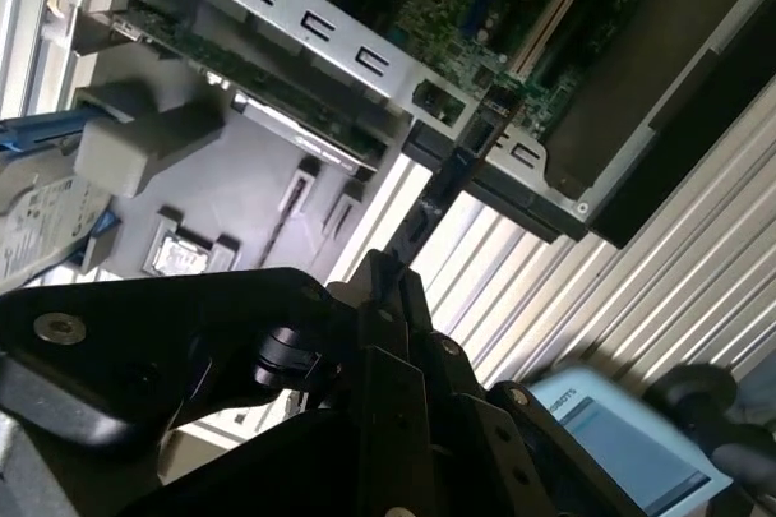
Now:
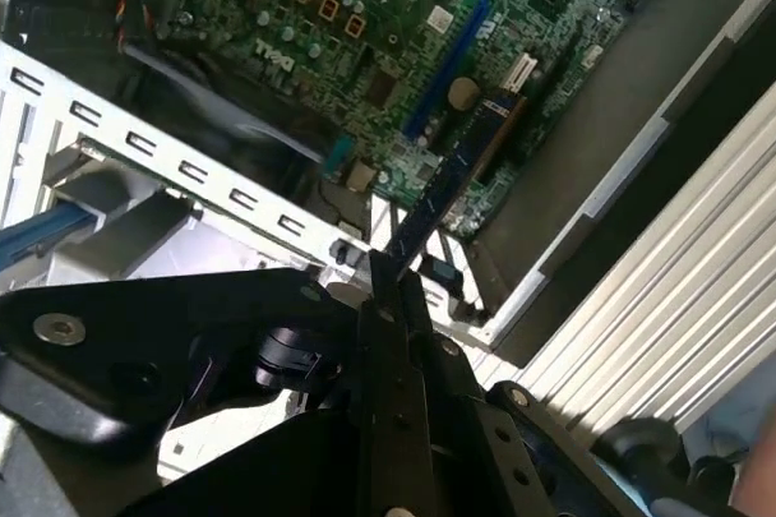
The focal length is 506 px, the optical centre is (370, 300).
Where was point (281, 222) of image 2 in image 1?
[359, 58]
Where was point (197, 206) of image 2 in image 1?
[239, 97]
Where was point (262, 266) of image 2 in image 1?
[301, 184]
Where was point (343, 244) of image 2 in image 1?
[431, 88]
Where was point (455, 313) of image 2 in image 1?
[547, 182]
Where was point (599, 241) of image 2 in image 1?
[724, 86]
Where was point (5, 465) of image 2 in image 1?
on the gripper
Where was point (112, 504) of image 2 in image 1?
on the gripper
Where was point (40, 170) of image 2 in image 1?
[71, 29]
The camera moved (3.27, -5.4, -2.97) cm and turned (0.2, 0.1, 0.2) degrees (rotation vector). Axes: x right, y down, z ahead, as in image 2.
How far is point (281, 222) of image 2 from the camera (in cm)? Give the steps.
Same point in image 1: (359, 58)
Lens distortion: small
Corrected for the turn = (359, 58) rotated by (-0.2, -0.1, -0.2) degrees = (357, 60)
Parallax in y = 60 - 222 = -162 px
Pixels from centre = 60 - 300 = -240 px
Depth = (focal length * move down - pixels from centre * move ahead) / parallax = (506 * (-5.4) - (-240) * (-2.97)) / (-162) = (-2732.4 - 712.8) / (-162) = -3445.2 / (-162) = 21.3 cm
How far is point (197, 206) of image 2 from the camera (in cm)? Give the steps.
Same point in image 1: (239, 97)
Lens distortion: small
Corrected for the turn = (239, 97) rotated by (-0.2, -0.1, -0.2) degrees = (238, 99)
Parallax in y = 99 - 206 = -107 px
Pixels from centre = 99 - 300 = -201 px
Depth = (focal length * move down - pixels from centre * move ahead) / parallax = (506 * (-5.4) - (-201) * (-2.97)) / (-107) = (-2732.4 - 596.97) / (-107) = -3329.37 / (-107) = 31.1 cm
